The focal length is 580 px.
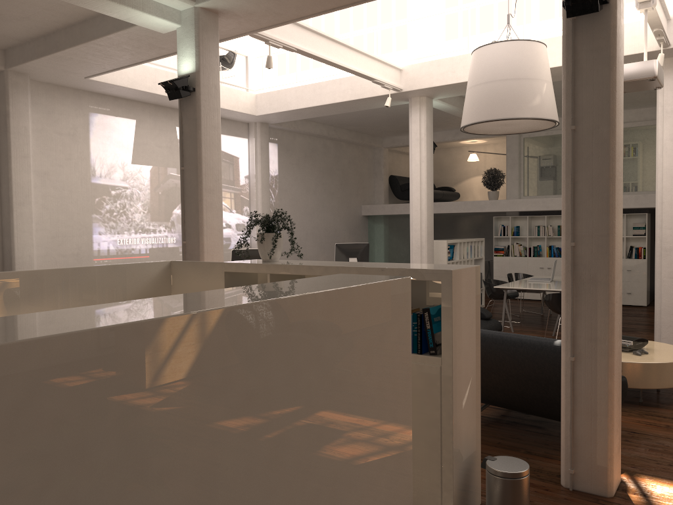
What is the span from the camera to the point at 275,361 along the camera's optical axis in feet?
8.48

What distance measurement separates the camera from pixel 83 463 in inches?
72.4

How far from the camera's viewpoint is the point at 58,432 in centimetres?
177

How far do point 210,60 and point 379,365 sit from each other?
17.9ft

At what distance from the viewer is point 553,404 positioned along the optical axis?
567 cm

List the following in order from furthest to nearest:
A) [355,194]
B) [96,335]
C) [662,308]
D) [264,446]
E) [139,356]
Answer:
1. [355,194]
2. [662,308]
3. [264,446]
4. [139,356]
5. [96,335]

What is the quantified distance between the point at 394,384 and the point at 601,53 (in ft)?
10.4

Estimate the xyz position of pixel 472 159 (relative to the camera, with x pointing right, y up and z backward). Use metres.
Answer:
(5.01, 3.41, -21.39)

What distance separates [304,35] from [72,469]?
8.56 metres

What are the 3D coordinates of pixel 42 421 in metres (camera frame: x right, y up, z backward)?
(-0.87, -0.50, -1.73)

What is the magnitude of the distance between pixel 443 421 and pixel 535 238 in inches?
560

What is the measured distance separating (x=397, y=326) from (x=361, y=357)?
0.42 m

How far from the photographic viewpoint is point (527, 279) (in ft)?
44.8

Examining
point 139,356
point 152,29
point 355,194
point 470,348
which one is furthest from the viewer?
point 355,194

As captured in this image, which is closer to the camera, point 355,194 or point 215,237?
point 215,237

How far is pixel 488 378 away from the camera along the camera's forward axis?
6090 millimetres

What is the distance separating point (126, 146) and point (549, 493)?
10.6 metres

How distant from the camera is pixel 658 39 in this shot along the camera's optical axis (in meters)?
8.71

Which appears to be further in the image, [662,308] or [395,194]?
[395,194]

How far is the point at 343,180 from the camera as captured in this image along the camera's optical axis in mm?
19010

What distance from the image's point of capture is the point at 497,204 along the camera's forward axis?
17209 mm

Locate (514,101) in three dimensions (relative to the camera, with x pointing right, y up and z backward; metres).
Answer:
(2.39, 2.02, -7.82)

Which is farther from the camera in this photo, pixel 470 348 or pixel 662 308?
pixel 662 308
